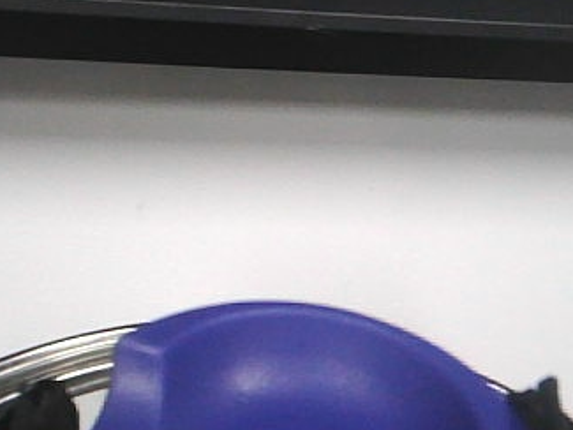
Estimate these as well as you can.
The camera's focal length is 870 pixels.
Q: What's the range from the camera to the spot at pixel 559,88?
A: 413 mm
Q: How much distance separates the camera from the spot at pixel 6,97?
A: 368 mm
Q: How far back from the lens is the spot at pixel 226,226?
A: 405 mm
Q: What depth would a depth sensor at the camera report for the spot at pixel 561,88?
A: 413 mm
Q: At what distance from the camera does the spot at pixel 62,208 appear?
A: 388 mm
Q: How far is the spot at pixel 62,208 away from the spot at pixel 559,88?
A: 238 mm
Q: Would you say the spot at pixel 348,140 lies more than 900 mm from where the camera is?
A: Nope
